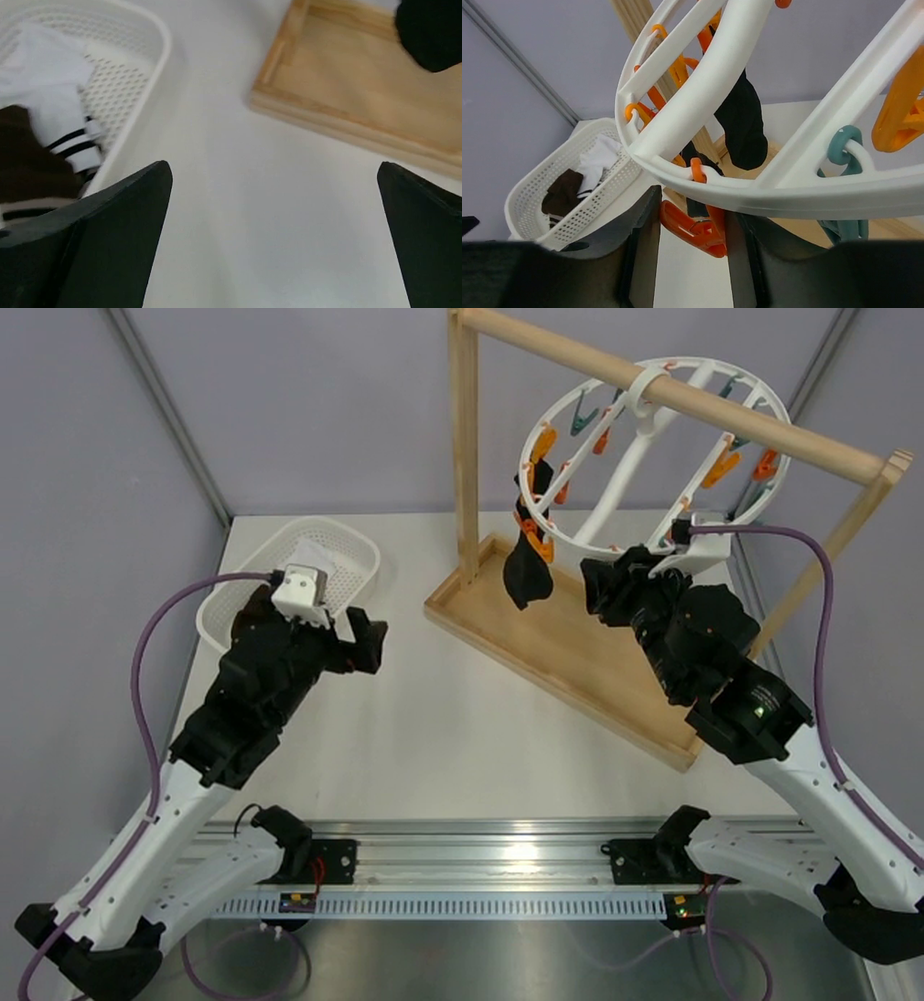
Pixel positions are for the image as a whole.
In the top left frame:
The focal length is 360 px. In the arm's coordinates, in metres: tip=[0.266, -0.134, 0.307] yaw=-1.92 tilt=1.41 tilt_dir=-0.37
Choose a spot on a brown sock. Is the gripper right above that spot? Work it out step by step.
Brown sock: at (19, 160)
Going straight down, the gripper lands at: (243, 278)
Offset right in the picture ~ -0.253 m
Offset up in the picture ~ 0.104 m
Picture right, in the arm's axes = (cos(yaw), sin(yaw)) = (cos(-1.92), sin(-1.92)) = (-0.342, -0.940)
Picture up, in the arm's axes = (-sin(yaw), cos(yaw)) = (0.940, -0.342)
Move = offset right * picture right + offset up * picture up = -0.253 * (-0.342, -0.940) + 0.104 * (0.940, -0.342) = (0.184, 0.202) m
Target = tip + move = (0.266, -0.134) + (0.184, 0.202) = (0.450, 0.068) m
Distance to move = sqrt(0.184**2 + 0.202**2) = 0.273 m
Lined up (within 0.02 m)? 0.273 >= 0.02, so no
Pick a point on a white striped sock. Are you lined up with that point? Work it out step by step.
White striped sock: at (51, 87)
Going straight down, the gripper lands at: (243, 278)
Offset right in the picture ~ -0.264 m
Offset up in the picture ~ 0.217 m
Picture right, in the arm's axes = (cos(yaw), sin(yaw)) = (cos(-1.92), sin(-1.92)) = (-0.342, -0.940)
Picture up, in the arm's axes = (-sin(yaw), cos(yaw)) = (0.940, -0.342)
Move = offset right * picture right + offset up * picture up = -0.264 * (-0.342, -0.940) + 0.217 * (0.940, -0.342) = (0.294, 0.174) m
Target = tip + move = (0.266, -0.134) + (0.294, 0.174) = (0.560, 0.040) m
Distance to move = sqrt(0.294**2 + 0.174**2) = 0.342 m
Lined up (within 0.02 m)? 0.342 >= 0.02, so no
